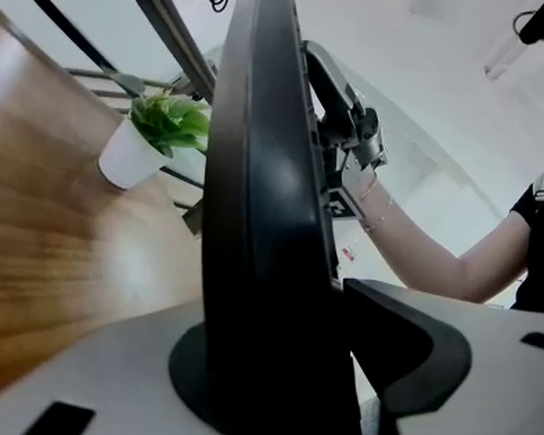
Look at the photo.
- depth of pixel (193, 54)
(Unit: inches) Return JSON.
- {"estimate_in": 20.8}
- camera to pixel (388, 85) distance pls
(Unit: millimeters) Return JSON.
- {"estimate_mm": 1452}
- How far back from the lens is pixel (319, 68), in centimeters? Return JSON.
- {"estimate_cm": 16.1}
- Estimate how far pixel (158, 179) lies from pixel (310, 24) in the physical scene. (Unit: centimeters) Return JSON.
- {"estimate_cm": 243.6}
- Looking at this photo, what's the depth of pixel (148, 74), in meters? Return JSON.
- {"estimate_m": 1.719}
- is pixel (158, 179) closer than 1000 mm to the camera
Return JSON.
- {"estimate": true}
